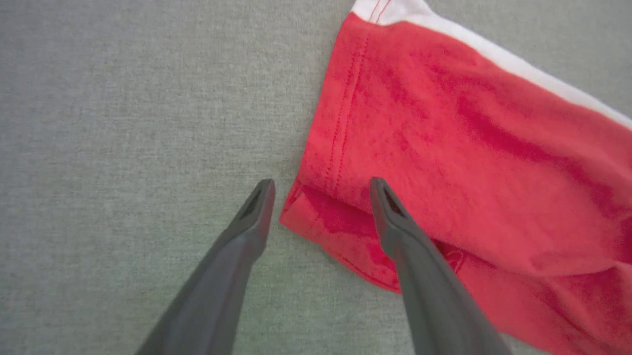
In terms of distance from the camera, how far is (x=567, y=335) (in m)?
0.126

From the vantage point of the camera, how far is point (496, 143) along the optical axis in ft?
0.457

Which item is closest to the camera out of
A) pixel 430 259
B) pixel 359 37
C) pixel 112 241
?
pixel 430 259

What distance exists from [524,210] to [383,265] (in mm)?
90

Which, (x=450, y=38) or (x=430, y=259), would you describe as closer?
(x=430, y=259)

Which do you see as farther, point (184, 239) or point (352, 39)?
point (352, 39)

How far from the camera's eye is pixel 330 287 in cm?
12.2

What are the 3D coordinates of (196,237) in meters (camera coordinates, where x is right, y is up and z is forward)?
(-0.059, -0.034, 0.120)

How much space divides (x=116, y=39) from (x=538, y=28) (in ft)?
0.955

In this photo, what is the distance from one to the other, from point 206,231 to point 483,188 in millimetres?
151

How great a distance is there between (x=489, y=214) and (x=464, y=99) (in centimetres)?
6.6

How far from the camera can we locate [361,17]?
0.476 ft

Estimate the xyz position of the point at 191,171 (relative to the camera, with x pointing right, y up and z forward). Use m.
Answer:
(-0.064, -0.002, 0.125)

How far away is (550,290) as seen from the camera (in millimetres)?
126

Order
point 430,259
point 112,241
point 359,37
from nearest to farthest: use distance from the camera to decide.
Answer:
point 430,259 < point 112,241 < point 359,37

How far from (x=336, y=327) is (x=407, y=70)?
14.4 centimetres

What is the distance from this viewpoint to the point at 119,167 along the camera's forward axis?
123mm

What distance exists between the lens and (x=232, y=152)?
0.129 meters

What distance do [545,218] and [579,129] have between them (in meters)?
0.059

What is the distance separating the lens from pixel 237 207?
0.407 ft

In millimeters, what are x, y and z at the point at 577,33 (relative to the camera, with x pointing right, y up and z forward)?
(211, 109, 181)

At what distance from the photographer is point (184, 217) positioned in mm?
121
